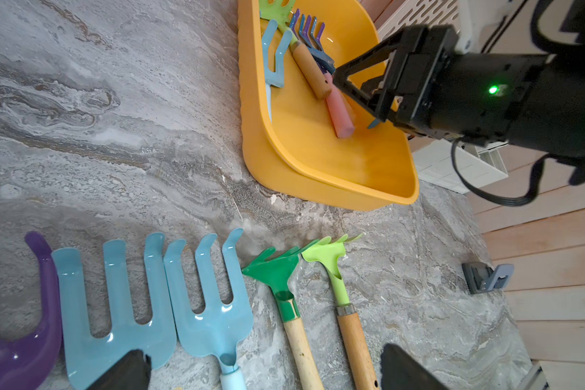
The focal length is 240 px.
Exercise: find the lateral displacement from the fingertips to the pink handle. Measure in centimeters. right by 11.5cm
How far forward of the tool tip is the pink handle, along the tool axis? Measure in centimeters. 30.9cm
Which direction, up or down in its own view, must the hand go to point right at the pink handle? up
